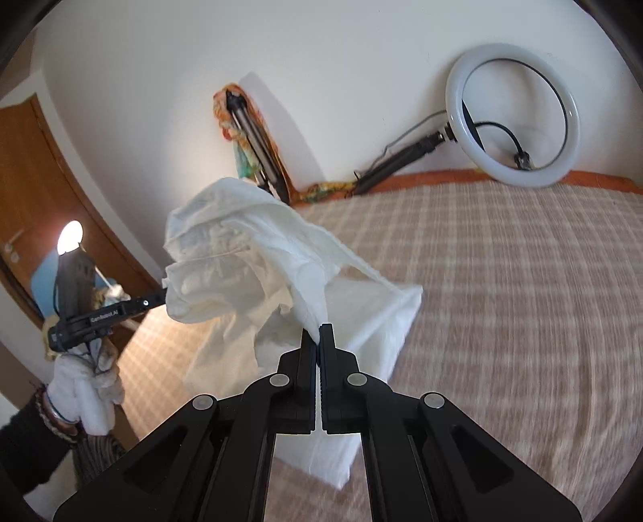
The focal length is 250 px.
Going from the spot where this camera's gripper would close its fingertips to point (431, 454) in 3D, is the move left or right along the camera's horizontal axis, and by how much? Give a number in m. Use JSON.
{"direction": "right", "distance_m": 0.029}

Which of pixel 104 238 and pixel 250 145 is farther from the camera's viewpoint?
pixel 104 238

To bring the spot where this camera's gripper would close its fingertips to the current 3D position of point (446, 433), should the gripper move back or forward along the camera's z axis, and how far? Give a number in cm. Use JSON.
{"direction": "back", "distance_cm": 7.9}

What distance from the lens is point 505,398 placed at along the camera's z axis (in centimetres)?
13.1

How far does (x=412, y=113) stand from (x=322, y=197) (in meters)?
0.267

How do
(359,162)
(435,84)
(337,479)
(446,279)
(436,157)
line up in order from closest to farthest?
(337,479), (446,279), (435,84), (436,157), (359,162)

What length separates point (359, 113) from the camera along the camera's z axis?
16.93 inches

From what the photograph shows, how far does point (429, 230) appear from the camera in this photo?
316 millimetres

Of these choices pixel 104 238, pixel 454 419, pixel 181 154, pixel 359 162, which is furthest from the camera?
pixel 104 238

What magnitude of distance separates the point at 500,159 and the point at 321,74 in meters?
0.378

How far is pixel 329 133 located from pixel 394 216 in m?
0.259

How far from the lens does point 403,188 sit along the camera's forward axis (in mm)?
425

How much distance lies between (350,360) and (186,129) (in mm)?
835

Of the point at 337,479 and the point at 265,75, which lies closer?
the point at 337,479

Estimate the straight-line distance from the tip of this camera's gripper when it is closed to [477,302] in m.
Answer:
0.174

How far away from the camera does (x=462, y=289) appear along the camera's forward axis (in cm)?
22.7

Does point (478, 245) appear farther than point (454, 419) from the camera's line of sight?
Yes

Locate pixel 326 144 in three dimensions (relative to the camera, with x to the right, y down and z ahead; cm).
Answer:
(2.0, -27.4, 51.3)

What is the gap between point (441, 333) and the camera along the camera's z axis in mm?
204

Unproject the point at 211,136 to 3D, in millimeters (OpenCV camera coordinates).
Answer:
(-312, -384, 619)

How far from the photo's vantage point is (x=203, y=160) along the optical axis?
70.3 cm

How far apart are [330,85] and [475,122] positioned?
287 millimetres

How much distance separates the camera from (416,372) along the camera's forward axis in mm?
188

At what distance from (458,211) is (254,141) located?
17.56 inches

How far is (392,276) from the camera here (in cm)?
28.6

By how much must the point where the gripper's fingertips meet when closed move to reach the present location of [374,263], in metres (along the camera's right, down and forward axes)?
(0.071, -0.041, 0.186)

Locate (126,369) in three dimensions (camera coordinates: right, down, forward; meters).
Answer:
(-0.376, 0.202, 0.355)
